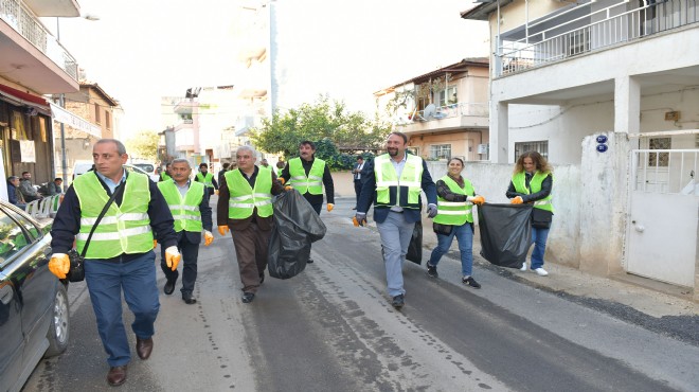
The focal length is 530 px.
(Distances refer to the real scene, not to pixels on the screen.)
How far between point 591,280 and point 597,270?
262 mm

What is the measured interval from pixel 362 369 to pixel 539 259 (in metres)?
3.95

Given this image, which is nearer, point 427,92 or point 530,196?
point 530,196

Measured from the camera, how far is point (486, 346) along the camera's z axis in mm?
4344

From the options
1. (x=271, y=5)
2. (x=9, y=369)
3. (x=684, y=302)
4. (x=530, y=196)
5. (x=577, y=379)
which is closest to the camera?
(x=9, y=369)

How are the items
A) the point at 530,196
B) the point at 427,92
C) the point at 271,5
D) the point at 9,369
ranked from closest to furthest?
the point at 9,369, the point at 530,196, the point at 427,92, the point at 271,5

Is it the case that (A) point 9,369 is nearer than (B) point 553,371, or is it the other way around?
(A) point 9,369

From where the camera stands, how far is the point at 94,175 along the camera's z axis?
3709 millimetres

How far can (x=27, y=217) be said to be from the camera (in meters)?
4.41

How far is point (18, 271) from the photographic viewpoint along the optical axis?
336cm

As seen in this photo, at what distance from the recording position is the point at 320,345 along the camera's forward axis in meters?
4.38

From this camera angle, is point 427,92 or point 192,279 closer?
point 192,279

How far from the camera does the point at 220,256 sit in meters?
8.43

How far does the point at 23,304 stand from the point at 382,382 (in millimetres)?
2363

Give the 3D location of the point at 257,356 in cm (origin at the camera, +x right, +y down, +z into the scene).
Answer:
(-72, 126, 417)

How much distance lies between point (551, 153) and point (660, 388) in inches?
476

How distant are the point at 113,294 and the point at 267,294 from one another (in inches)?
97.7

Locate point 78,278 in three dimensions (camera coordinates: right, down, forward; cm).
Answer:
(-184, 56, 360)

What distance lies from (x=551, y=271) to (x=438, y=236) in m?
1.80

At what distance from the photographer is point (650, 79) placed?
1038 centimetres

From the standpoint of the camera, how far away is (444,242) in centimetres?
659

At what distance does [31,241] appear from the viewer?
405 cm

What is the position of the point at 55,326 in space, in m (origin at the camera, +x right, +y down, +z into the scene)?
(-2.27, 1.01, 4.09)
